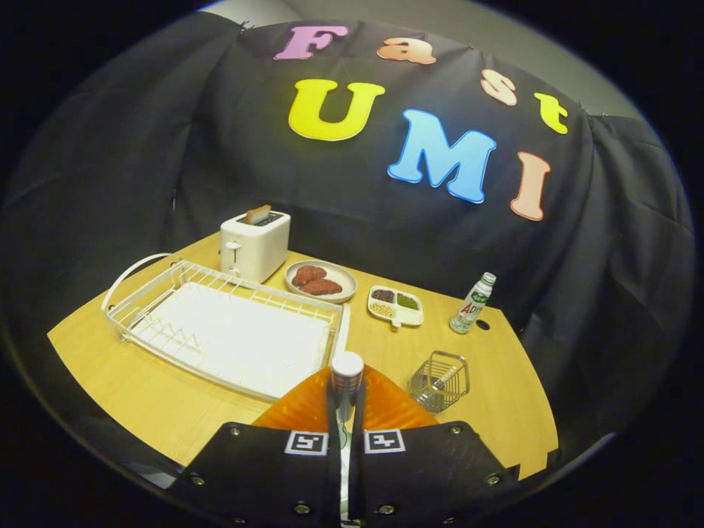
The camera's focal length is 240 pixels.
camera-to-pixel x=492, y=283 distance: 53.0cm
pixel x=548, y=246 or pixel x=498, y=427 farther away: pixel x=548, y=246
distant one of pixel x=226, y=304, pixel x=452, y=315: pixel x=452, y=315
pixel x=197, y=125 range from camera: 63.7cm
